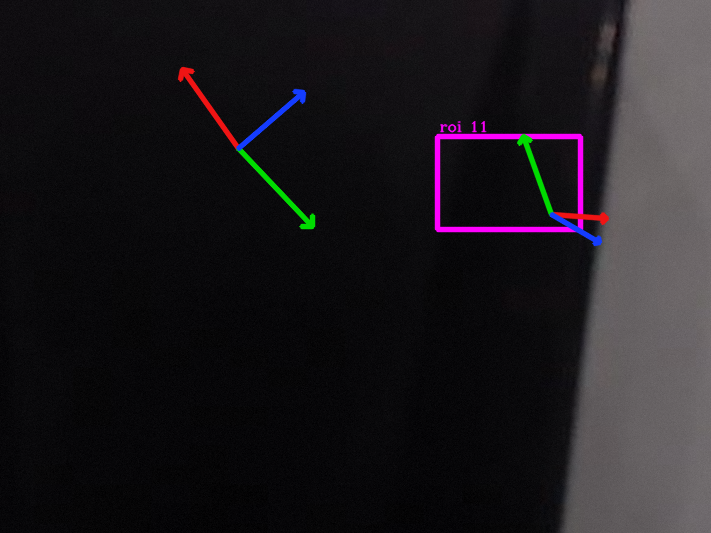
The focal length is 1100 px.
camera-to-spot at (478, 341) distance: 3.4 inches
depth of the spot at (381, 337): 3.4 inches
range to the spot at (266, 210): 3.3 inches
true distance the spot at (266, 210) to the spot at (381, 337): 0.5 inches
